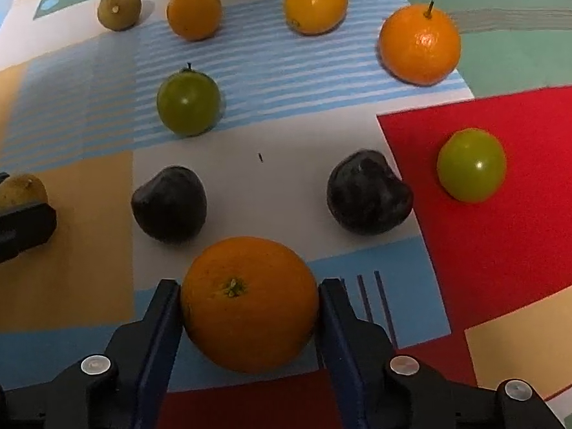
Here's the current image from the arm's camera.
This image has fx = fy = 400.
Q: Does the big round orange at column 248, row 291 measure wider than 0.9 inches across?
A: yes
Q: In terms of depth, which comes first from the camera: the small shiny green fruit at column 470, row 162 or the big round orange at column 248, row 291?
A: the big round orange
